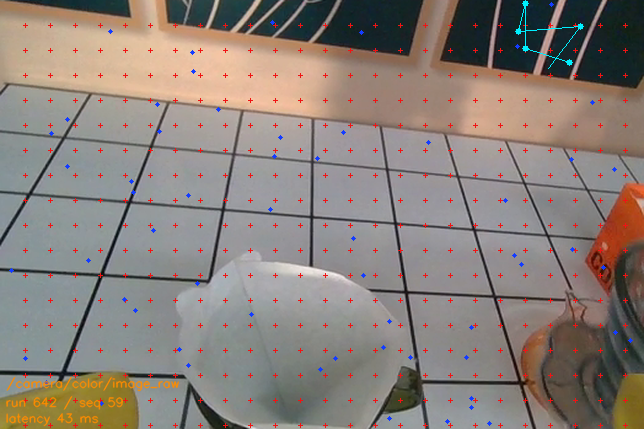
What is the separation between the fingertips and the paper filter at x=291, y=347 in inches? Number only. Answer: 7.7
